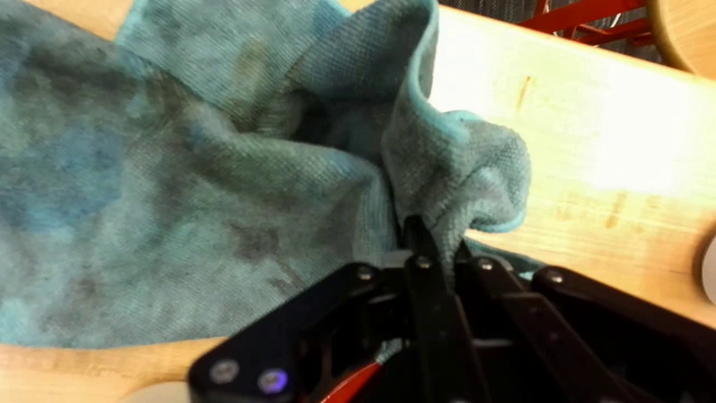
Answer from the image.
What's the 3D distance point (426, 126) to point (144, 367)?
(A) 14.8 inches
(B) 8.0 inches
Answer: B
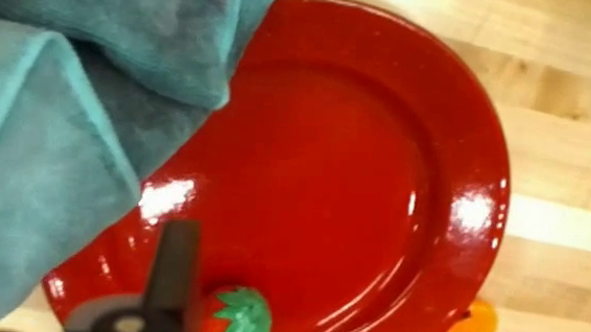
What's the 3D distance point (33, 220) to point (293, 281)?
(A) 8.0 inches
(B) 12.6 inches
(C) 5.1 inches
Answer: A
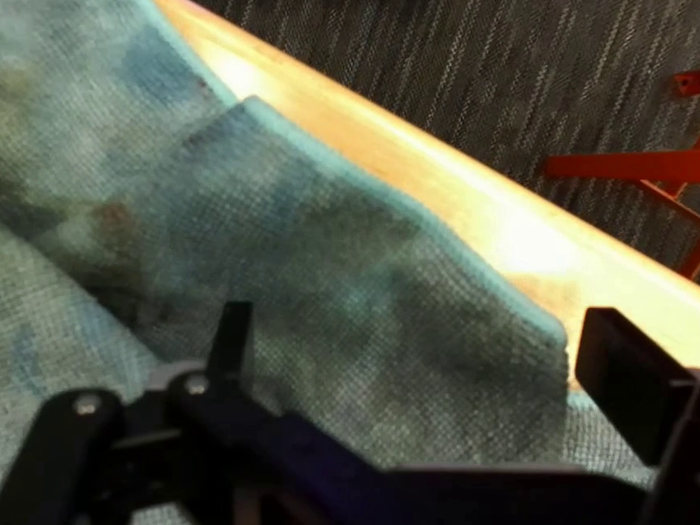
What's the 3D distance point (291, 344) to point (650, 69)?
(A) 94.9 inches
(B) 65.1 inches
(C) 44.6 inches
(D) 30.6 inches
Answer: C
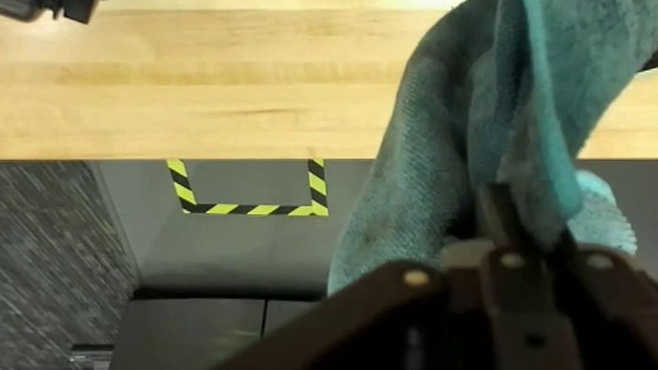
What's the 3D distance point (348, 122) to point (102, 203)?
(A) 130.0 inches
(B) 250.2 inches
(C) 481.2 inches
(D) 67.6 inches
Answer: D
